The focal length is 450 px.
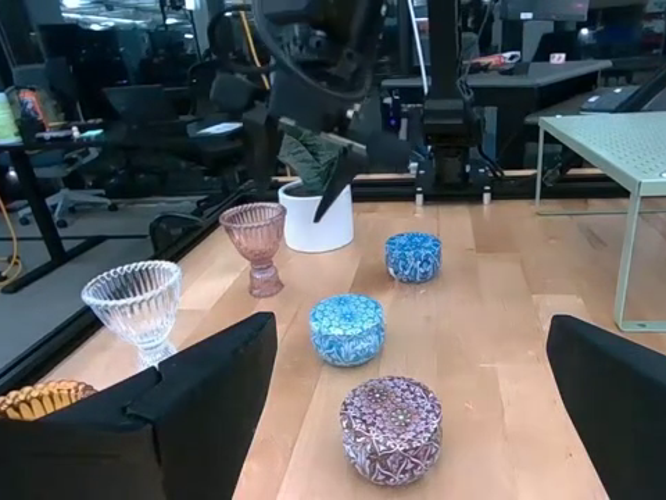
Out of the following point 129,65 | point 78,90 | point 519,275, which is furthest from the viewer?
point 129,65

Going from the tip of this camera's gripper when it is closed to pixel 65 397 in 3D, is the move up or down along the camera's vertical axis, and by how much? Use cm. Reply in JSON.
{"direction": "down", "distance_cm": 5.5}

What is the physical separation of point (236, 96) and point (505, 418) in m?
0.34

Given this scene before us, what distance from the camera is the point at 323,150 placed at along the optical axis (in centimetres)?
54.8

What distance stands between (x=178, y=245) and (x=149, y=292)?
0.30 meters

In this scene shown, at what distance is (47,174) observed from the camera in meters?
3.59

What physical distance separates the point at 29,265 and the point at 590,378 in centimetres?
337.8

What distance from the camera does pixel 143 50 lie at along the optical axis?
10.270 feet

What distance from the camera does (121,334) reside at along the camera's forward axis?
0.35 m

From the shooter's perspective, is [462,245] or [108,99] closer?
[462,245]

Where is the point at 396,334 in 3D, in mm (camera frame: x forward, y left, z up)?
(410, -59, -77)

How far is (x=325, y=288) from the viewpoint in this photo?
0.50 metres

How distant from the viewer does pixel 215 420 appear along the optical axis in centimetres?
7.7

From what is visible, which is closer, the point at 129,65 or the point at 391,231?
the point at 391,231

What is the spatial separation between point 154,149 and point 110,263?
3.071 feet

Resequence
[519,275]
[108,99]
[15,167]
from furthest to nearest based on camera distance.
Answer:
1. [15,167]
2. [108,99]
3. [519,275]

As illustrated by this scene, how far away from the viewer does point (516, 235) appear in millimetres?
585

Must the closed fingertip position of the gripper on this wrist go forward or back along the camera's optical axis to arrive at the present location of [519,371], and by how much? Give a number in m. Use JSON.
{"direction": "forward", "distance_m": 0.236}

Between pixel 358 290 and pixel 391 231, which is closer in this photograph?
pixel 358 290

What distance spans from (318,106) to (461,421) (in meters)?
0.25

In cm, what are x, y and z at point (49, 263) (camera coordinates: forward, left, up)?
(282.2, 169.7, -8.0)

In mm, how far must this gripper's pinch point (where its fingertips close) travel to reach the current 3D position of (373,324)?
254

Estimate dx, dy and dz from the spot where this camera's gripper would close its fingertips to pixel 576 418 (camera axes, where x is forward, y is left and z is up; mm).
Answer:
(-18, -32, -15)

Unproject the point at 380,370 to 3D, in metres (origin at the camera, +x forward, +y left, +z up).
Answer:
(0.365, -0.040, -0.098)

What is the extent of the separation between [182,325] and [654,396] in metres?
0.44

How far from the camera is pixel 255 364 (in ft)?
0.31

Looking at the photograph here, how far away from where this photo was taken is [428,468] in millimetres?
260
